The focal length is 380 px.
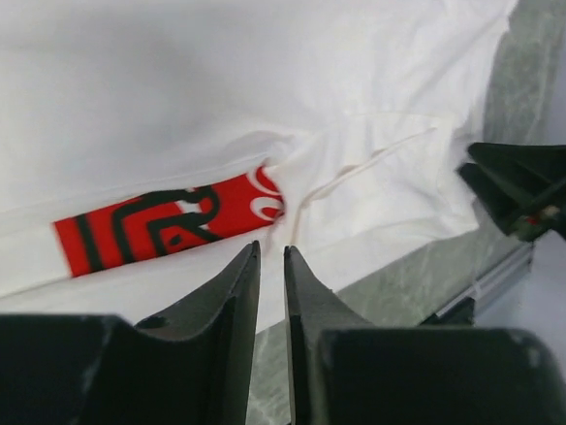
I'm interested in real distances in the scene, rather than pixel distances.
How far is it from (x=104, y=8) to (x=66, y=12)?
0.057 feet

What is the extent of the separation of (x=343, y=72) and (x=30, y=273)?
0.796 feet

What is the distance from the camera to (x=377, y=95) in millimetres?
313

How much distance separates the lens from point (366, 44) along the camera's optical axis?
28.9cm

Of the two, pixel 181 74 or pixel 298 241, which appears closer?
pixel 181 74

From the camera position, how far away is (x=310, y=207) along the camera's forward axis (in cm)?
30.7

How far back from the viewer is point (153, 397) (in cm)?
4.5

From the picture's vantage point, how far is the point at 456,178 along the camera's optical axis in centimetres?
42.4

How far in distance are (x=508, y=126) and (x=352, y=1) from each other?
12.05 inches

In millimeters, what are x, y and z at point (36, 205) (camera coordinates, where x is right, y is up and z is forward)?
(-128, 4, 196)

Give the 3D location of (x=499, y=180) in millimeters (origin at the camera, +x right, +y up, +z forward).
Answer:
(192, 28, 331)

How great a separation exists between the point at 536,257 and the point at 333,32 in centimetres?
60.0

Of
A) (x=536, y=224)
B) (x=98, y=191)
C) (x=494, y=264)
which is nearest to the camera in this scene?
(x=98, y=191)

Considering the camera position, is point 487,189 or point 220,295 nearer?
point 220,295

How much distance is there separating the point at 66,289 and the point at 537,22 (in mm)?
537

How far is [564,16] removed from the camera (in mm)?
460

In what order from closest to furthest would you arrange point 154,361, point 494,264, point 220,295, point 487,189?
point 154,361 < point 220,295 < point 487,189 < point 494,264

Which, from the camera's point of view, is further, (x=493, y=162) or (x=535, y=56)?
(x=535, y=56)

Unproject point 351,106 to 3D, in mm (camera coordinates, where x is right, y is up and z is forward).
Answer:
(55, 85, 300)

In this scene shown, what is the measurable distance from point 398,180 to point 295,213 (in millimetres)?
127

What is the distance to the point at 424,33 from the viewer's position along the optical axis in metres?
0.319

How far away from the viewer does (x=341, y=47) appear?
0.908 ft

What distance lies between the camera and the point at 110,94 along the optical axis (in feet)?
0.653
